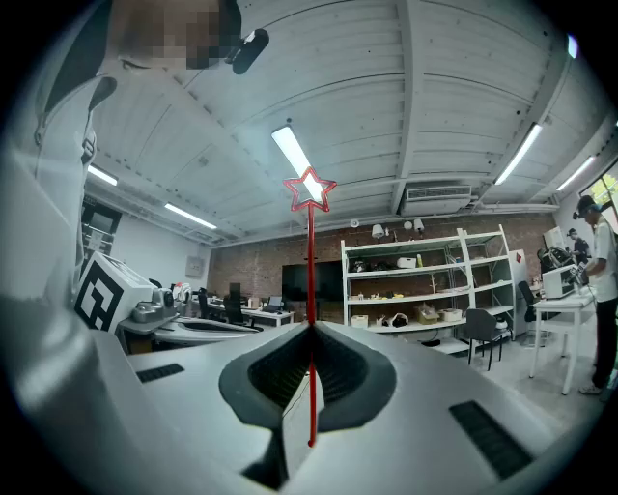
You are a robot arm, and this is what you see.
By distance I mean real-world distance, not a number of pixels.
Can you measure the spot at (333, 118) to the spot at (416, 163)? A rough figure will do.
Around 5 ft
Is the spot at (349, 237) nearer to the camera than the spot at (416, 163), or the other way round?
The spot at (416, 163)
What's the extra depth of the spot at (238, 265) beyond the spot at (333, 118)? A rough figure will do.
Around 9 ft
